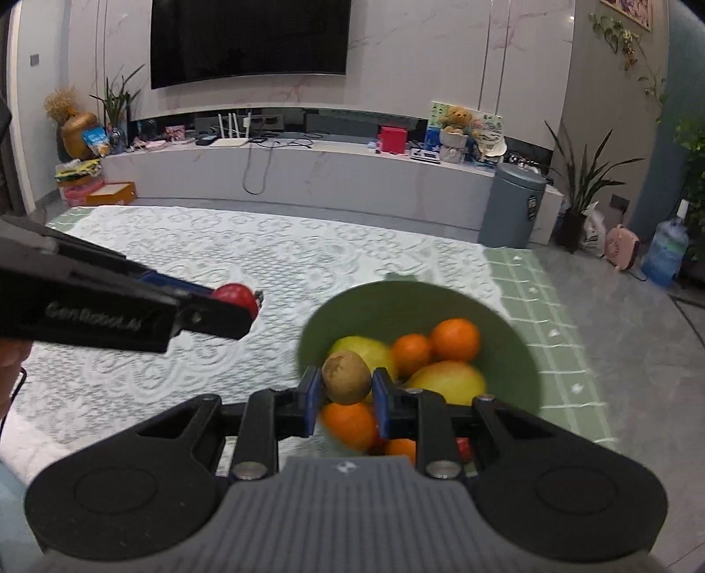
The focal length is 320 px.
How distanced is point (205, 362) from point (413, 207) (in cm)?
146.2

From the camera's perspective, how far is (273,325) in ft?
1.23

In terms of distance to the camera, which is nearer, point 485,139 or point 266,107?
point 485,139

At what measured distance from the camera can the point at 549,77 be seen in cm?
124.2

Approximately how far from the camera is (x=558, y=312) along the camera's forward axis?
0.43 metres

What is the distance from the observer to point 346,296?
300 millimetres

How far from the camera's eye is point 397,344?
0.31m

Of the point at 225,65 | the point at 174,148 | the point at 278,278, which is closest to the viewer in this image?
the point at 278,278

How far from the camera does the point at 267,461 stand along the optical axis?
0.06 meters

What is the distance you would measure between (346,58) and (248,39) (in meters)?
0.55

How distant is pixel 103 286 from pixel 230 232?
502mm

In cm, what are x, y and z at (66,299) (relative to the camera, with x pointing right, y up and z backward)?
(-7.9, -0.1, -6.8)

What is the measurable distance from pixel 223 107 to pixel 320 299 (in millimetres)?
1819

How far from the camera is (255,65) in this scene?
1399 mm

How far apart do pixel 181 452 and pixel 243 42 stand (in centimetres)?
194.9

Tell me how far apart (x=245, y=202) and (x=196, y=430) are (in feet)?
5.91

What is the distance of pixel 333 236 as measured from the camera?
55.9 centimetres

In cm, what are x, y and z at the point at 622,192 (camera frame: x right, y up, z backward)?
(179.7, 68.2, -151.1)

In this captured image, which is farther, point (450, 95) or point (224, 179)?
point (224, 179)

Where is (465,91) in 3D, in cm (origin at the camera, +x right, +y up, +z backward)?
(61.9, 108.2, -141.7)

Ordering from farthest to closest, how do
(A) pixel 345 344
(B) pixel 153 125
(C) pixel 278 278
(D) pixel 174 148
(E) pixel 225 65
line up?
(B) pixel 153 125 > (D) pixel 174 148 > (E) pixel 225 65 > (C) pixel 278 278 > (A) pixel 345 344

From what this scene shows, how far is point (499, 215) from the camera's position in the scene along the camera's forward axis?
1346 millimetres

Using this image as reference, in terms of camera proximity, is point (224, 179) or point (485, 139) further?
point (224, 179)
